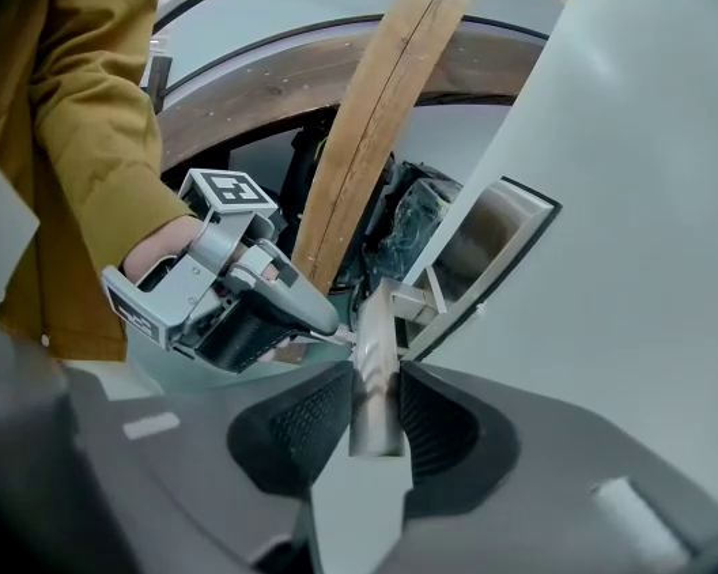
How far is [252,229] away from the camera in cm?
17.1

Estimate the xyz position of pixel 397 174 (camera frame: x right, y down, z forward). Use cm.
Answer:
(28.4, -84.7, 139.0)

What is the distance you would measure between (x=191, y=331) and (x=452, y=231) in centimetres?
25.8

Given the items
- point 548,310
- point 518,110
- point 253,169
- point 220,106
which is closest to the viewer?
point 548,310

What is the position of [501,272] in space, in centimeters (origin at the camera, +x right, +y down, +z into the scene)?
(9.5, -0.8, 11.9)

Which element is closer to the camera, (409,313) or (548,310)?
(548,310)

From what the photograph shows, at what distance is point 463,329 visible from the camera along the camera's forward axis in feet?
0.456

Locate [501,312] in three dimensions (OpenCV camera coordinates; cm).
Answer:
(8.8, 1.7, 11.1)

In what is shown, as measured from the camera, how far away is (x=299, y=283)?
7.00 inches

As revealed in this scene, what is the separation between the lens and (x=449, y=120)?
4.193ft

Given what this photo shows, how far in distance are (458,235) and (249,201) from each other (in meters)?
0.191

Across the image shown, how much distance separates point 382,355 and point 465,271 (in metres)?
0.090

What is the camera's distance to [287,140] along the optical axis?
3.745 feet

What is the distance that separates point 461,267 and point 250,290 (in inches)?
6.58

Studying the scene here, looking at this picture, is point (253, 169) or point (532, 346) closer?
point (532, 346)

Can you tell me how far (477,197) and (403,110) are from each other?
0.370m

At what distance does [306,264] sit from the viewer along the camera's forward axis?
63.3cm

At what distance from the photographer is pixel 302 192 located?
104.0 cm

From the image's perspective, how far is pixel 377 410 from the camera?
10.7 centimetres

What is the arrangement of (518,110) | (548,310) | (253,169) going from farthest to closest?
(253,169) → (518,110) → (548,310)

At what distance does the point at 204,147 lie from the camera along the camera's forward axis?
48.7 centimetres

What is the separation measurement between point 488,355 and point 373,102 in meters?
0.504

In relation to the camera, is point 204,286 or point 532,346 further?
point 204,286
